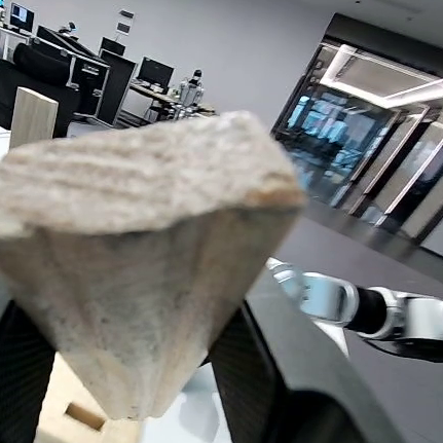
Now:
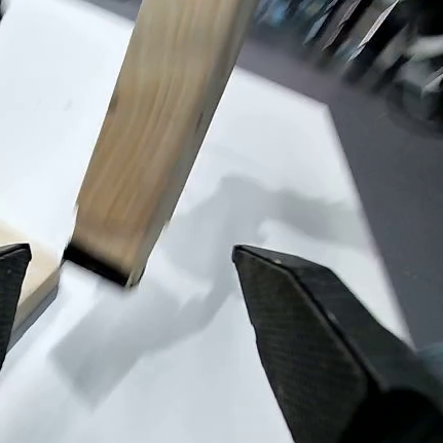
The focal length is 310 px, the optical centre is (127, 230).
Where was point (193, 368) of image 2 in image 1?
out of view
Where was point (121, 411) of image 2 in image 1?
out of view
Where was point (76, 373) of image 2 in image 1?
out of view
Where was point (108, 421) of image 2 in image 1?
out of view
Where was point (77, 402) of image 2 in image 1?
out of view
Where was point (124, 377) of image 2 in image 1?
out of view
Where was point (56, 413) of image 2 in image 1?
out of view
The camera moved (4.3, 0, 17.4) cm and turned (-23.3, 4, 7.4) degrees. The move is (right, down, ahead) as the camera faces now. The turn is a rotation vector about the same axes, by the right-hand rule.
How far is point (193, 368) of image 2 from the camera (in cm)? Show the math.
Same point in image 1: out of view, so can't triangulate
Depth by eye ≈ 17.9 cm
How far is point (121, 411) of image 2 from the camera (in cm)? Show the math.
Same point in image 1: out of view, so can't triangulate
Depth by eye ≈ 15.5 cm
